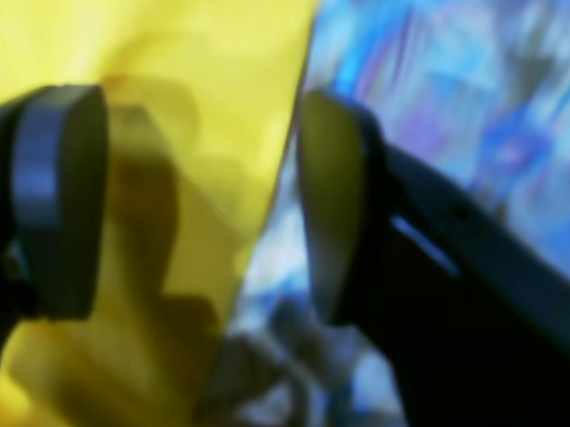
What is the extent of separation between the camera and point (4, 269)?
3.27 inches

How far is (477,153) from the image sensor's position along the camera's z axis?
135 millimetres

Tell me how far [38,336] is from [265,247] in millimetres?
58

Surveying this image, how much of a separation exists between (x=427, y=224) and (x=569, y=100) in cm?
7.8

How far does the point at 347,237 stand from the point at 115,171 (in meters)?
0.062

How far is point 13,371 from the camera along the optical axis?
0.415 feet

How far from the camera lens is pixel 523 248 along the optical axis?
0.250ft

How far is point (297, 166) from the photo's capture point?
0.130 m

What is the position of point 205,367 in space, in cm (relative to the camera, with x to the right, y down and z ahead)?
(-1.9, 3.6, 13.3)

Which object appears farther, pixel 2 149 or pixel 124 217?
pixel 124 217

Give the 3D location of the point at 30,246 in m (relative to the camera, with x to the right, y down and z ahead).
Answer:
(-0.039, 0.005, 0.080)

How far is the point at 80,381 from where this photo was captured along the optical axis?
129 millimetres

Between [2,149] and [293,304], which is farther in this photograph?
[293,304]

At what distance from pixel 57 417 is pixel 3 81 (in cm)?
8.1

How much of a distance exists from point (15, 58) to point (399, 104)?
92 mm

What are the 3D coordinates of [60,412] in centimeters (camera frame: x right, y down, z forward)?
(-5.3, 4.7, 12.8)

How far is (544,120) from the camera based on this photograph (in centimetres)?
13.6

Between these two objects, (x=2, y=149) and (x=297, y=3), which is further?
(x=297, y=3)

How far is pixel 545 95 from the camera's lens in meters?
0.136

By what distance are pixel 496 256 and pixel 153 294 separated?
0.267ft

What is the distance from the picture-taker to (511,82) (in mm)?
135
